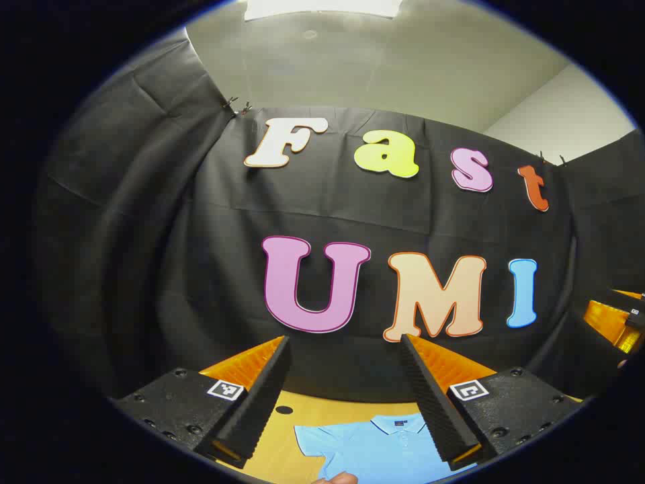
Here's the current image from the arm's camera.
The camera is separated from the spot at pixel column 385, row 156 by 71.1 cm.
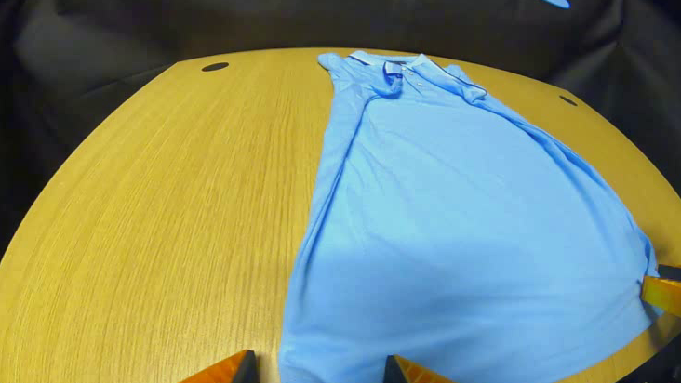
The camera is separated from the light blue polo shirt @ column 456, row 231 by 18.8 cm.
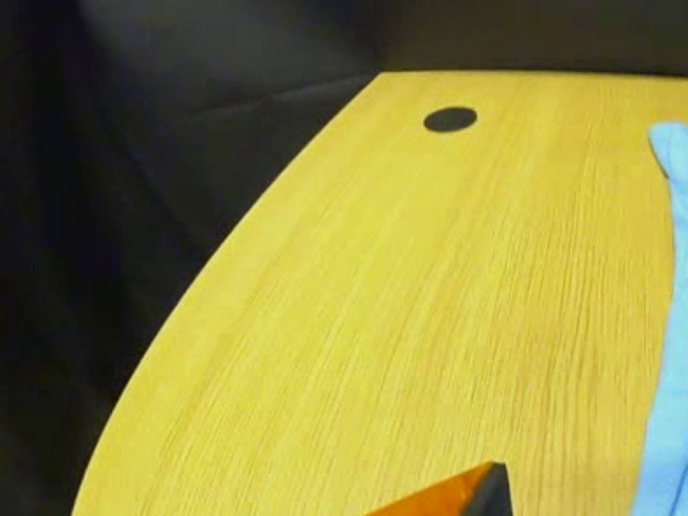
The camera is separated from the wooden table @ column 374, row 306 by 35.1 cm.
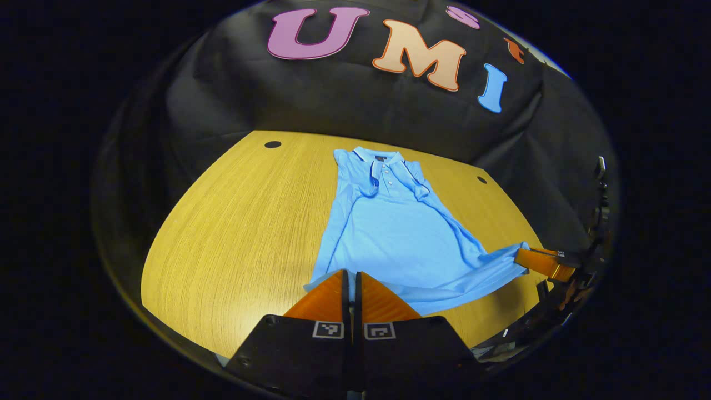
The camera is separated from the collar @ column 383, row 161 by 51.0 cm.
